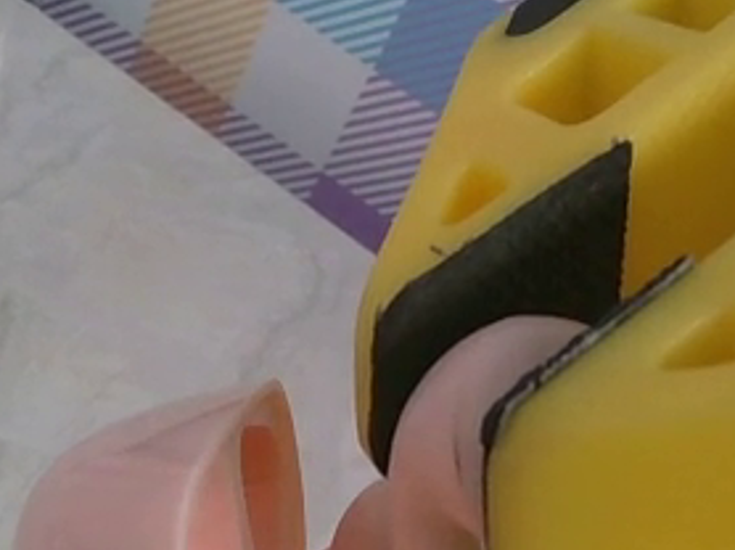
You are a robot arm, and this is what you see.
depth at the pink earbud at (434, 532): 2.7 inches.
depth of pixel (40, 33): 29.2 inches.
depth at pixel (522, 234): 2.7 inches.
